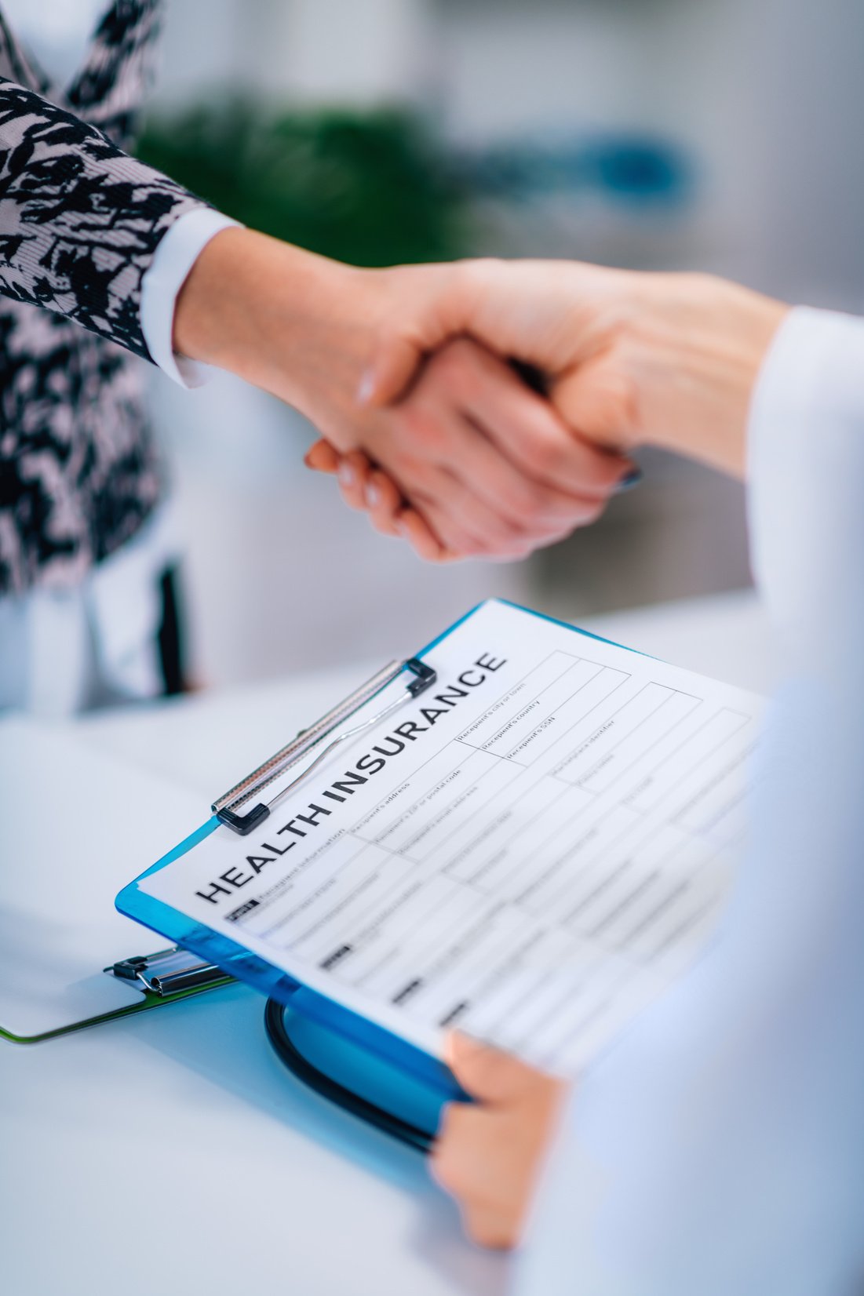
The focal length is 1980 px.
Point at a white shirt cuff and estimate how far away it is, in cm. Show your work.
Position in the image: (170, 286)
Endpoints: (162, 371), (190, 212)
Size in the image = sqrt((190 - 162)^2 + (371 - 212)^2) = 161 px
True size ≈ 7.5 cm
Depth = focal length * true size / size in the image = 1980 * 7.5 / 161 = 92.2 cm
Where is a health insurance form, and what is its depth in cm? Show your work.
Position in the image: (498, 845)
Endpoints: (234, 938), (752, 747)
Size in the image = sqrt((752 - 234)^2 + (938 - 747)^2) = 552 px
True size ≈ 22.0 cm
Depth = focal length * true size / size in the image = 1980 * 22.0 / 552 = 78.9 cm
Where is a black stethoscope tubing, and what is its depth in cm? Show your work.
Position in the image: (337, 1089)
Endpoints: (265, 1027), (426, 1152)
Size in the image = sqrt((426 - 265)^2 + (1152 - 1027)^2) = 204 px
True size ≈ 8.0 cm
Depth = focal length * true size / size in the image = 1980 * 8.0 / 204 = 77.6 cm
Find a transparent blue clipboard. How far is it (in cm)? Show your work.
Position in the image: (314, 1009)
Endpoints: (303, 733), (341, 1102)
Size in the image = sqrt((341 - 303)^2 + (1102 - 733)^2) = 371 px
True size ≈ 14.8 cm
Depth = focal length * true size / size in the image = 1980 * 14.8 / 371 = 79.0 cm
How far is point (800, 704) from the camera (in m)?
0.761
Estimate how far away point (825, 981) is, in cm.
72.0
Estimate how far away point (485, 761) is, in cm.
82.8
